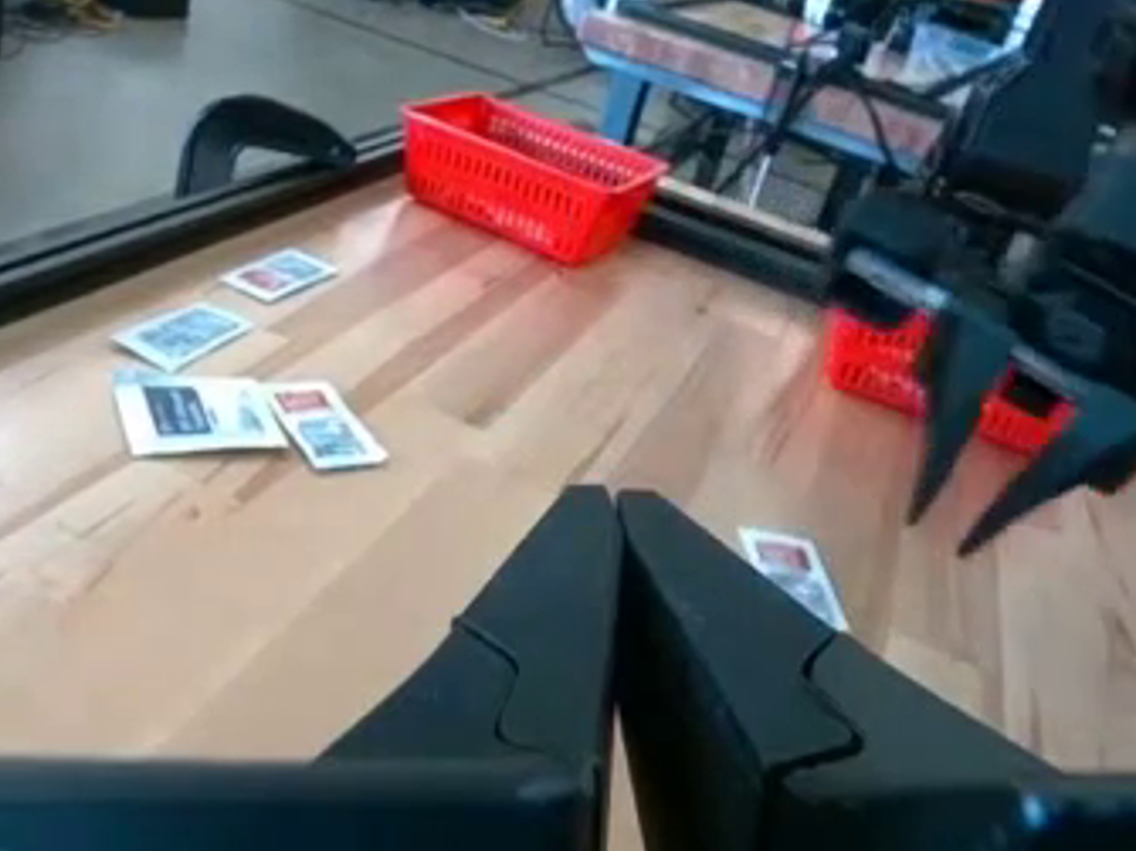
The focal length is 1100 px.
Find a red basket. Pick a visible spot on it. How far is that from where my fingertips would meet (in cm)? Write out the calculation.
Where the fingertips would meet: at (630, 553), depth: about 11.0 cm
Red basket: at (506, 167), depth: about 66.0 cm
Ahead = object depth - fingertip depth = 66.0 - 11.0 = 55.0 cm
Right of the fingertips: about -2.3 cm
Down from the fingertips: about -13.5 cm
Straight-line distance = sqrt(ahead^2 + right^2 + down^2) = sqrt(55.0^2 + (-2.3)^2 + (-13.5)^2) = 56.7 cm
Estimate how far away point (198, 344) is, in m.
0.46
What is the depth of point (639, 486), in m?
0.45
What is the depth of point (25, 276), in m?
0.45
